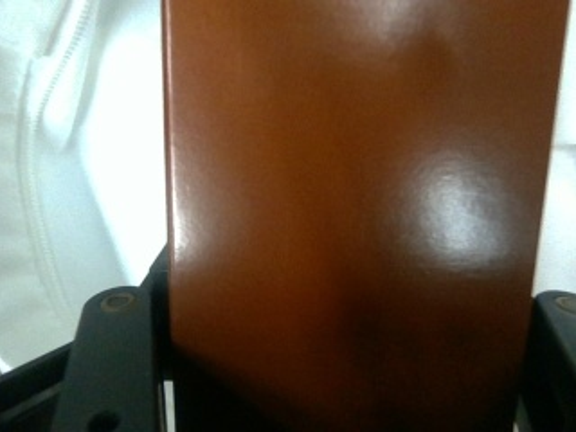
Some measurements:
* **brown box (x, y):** (362, 207)
